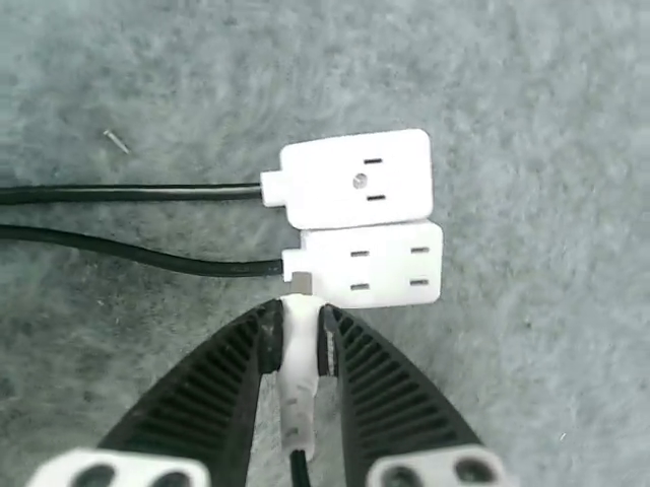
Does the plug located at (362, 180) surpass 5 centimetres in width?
no

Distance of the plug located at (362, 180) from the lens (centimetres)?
15.2 centimetres

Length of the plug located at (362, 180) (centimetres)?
5.7 centimetres

